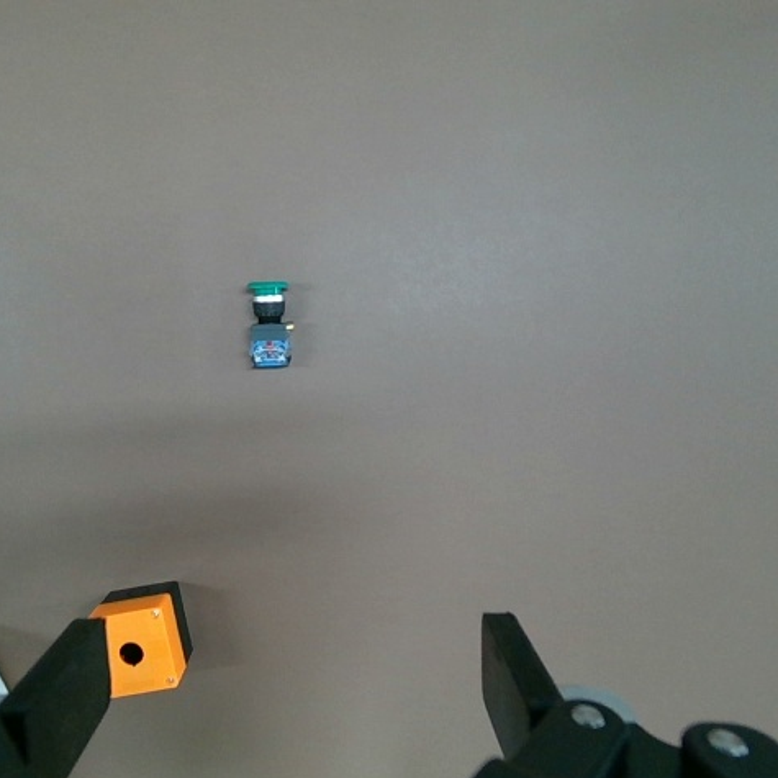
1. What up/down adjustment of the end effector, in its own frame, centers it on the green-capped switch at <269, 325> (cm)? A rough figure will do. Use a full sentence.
On the wrist cam picture, the green-capped switch at <269, 325> is away from where the fingers aim, vertically, by 8cm up.
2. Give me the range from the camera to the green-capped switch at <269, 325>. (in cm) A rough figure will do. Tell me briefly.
The depth of the green-capped switch at <269, 325> is 58cm.
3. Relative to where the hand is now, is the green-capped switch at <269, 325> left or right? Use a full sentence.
The lateral correction needed for the green-capped switch at <269, 325> is to the left.
